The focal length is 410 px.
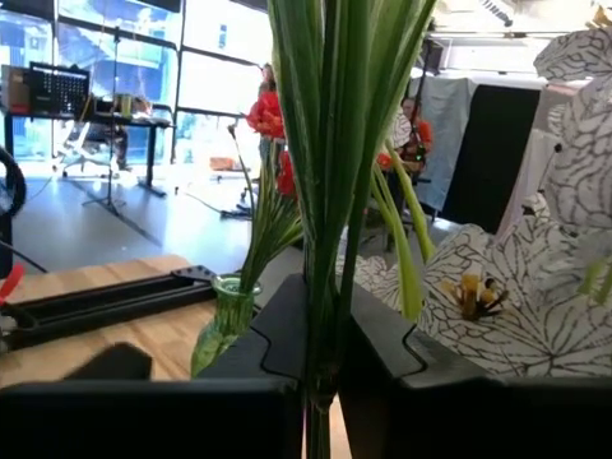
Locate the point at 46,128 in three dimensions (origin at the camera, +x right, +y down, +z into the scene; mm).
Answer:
(-2249, -879, 3453)

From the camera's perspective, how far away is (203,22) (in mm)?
4406

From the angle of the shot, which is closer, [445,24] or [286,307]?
[286,307]

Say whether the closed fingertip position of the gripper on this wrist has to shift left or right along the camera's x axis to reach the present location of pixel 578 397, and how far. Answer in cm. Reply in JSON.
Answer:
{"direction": "right", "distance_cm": 1.8}

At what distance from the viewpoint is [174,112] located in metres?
4.37

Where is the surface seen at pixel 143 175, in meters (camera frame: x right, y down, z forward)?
(-1.719, -0.573, 4.290)

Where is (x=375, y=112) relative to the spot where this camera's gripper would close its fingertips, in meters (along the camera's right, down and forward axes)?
(0.008, -0.040, -0.029)

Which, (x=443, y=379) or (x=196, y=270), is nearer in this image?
(x=443, y=379)

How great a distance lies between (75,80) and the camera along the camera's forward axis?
338.0 cm

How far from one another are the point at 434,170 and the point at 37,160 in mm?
4004

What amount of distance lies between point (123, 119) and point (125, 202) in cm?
77.1

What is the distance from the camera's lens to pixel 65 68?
3.32 metres

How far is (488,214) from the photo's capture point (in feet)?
14.61

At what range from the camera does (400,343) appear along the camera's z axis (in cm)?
7.0

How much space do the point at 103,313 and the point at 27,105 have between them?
3.52 m

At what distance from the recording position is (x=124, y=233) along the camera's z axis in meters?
3.10

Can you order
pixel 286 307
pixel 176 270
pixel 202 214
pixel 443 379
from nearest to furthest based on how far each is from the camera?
pixel 443 379, pixel 286 307, pixel 176 270, pixel 202 214

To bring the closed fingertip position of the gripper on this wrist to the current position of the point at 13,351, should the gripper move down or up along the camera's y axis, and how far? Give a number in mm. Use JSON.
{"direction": "down", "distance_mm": 116}

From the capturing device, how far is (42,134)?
3450 millimetres

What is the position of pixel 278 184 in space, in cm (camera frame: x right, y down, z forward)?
(-2.3, -3.7, 33.6)

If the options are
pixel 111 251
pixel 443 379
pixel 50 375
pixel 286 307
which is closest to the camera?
pixel 443 379

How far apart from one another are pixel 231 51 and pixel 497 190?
3.29 metres

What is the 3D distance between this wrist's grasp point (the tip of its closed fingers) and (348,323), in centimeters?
2.7

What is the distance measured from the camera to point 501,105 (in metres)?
4.37

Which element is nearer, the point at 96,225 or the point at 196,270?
the point at 196,270

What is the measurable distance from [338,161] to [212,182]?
4783mm

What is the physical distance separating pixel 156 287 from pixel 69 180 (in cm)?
376.5
